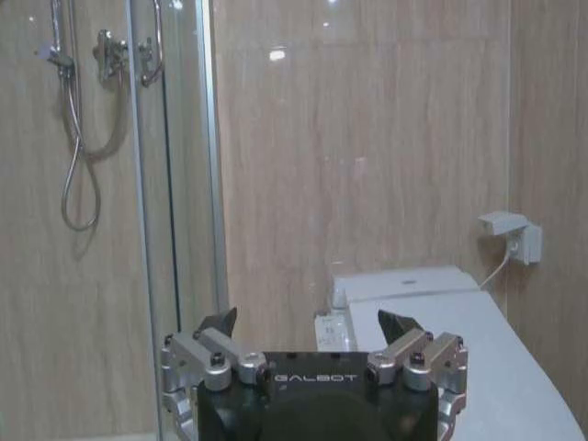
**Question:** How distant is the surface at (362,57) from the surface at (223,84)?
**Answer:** 46.2 cm

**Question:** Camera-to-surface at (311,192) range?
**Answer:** 101.4 cm

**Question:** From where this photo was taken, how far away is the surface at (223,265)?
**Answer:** 98.7 cm

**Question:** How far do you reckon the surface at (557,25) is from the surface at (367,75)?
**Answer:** 51.4 cm

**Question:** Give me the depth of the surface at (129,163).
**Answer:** 97.7 cm

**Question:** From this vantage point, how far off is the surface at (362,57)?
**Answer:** 98.7 cm

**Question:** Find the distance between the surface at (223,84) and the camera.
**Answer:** 98.4 cm

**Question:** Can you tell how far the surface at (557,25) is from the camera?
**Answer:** 82.8 cm

